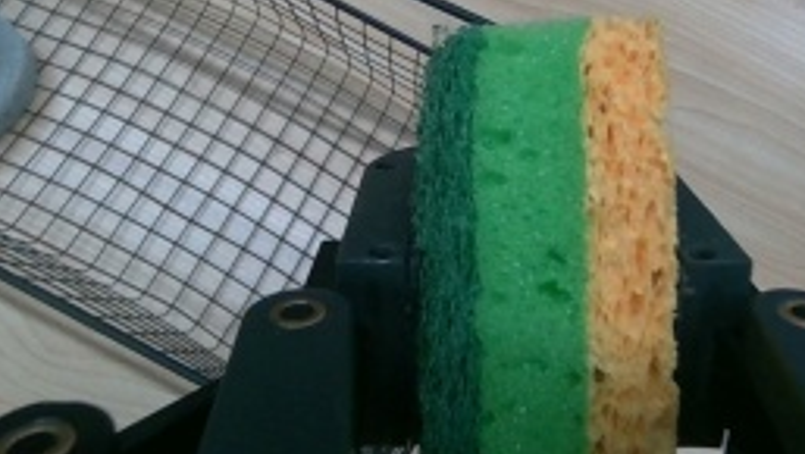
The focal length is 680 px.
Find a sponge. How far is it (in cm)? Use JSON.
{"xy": [546, 233], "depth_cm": 7.1}
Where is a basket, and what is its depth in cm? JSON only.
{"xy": [151, 208], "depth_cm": 30.6}
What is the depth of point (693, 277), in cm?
7.7
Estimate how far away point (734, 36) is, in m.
0.374
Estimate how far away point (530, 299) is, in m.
0.069
